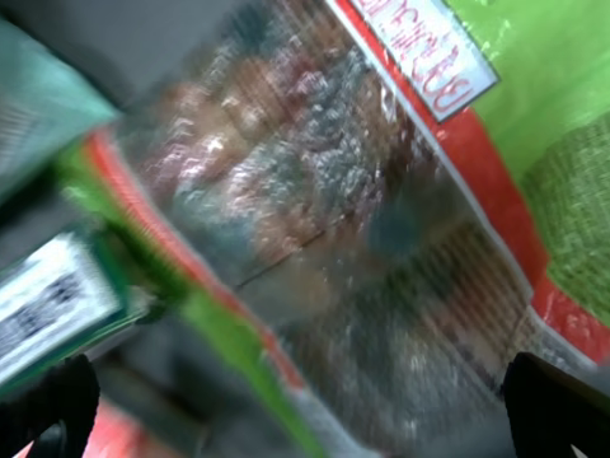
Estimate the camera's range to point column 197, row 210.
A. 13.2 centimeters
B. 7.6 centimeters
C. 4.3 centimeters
A. 13.2 centimeters
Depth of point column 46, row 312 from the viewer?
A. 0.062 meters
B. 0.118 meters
B. 0.118 meters
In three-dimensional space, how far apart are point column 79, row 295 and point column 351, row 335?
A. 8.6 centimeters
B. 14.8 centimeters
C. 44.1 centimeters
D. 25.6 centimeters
A. 8.6 centimeters
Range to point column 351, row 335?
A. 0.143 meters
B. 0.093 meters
A. 0.143 meters
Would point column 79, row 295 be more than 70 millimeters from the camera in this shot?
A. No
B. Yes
B. Yes
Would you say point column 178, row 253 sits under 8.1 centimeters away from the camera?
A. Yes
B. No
B. No
